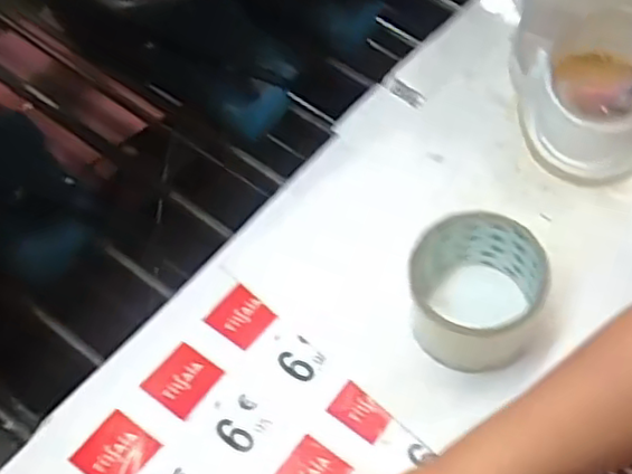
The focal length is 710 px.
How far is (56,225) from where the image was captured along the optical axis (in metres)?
0.567

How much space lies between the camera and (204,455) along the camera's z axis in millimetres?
451

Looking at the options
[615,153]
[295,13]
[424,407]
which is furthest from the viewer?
[295,13]

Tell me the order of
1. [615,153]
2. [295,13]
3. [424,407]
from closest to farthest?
[424,407] → [615,153] → [295,13]

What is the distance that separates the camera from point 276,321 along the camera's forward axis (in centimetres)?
49.3

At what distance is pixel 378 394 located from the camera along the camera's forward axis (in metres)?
0.456

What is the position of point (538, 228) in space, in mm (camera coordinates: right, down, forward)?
(163, -6, 502)

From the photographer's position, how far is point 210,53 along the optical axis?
0.614 metres

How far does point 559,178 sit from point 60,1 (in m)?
0.450

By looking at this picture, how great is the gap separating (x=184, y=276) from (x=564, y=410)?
0.544 metres

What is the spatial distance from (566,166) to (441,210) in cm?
10.4

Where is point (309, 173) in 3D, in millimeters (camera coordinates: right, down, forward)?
(-2, -48, 551)

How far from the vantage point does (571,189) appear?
520 millimetres

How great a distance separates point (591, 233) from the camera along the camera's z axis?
0.502 metres

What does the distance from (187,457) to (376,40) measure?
428mm

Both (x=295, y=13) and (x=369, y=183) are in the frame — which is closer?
(x=369, y=183)

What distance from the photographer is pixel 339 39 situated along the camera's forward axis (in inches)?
27.72

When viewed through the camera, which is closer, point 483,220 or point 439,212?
point 483,220

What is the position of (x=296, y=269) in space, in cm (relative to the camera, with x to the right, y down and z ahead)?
(-1.1, 2.3, 51.0)

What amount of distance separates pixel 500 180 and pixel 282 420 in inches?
9.22

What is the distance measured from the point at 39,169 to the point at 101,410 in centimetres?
19.8

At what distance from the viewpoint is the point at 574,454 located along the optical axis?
1.081ft

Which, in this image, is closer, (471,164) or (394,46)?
(471,164)
